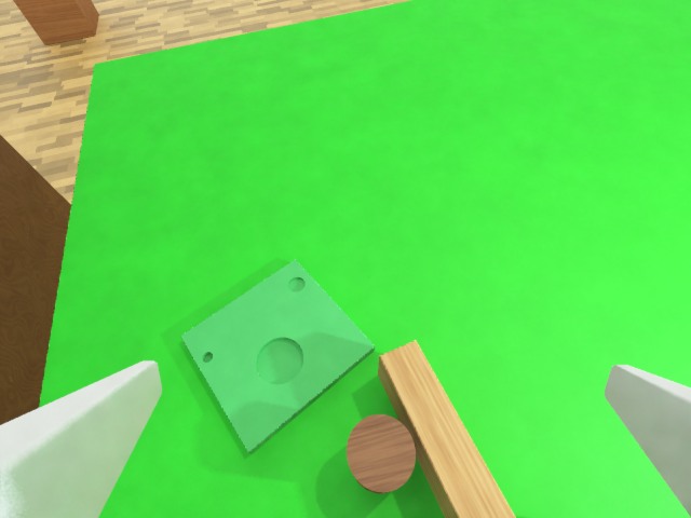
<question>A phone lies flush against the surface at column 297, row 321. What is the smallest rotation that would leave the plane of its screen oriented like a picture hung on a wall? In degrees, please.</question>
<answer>90 deg</answer>
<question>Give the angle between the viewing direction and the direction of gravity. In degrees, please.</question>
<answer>34 deg</answer>
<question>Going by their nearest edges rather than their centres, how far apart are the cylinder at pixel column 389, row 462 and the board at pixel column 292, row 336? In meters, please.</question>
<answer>0.044 m</answer>
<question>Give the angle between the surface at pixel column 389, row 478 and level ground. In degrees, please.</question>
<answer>0 deg</answer>
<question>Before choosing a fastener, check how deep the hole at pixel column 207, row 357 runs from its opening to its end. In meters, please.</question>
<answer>0.006 m</answer>
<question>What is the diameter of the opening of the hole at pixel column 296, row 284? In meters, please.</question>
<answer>0.017 m</answer>
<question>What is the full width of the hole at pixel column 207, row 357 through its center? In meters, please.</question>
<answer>0.010 m</answer>
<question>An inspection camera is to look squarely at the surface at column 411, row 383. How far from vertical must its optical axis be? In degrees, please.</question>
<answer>0 deg</answer>
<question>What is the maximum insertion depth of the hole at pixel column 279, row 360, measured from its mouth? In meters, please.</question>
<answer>0.006 m</answer>
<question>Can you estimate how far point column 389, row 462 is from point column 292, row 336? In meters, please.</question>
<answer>0.139 m</answer>
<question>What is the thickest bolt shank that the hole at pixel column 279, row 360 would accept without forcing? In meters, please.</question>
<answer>0.043 m</answer>
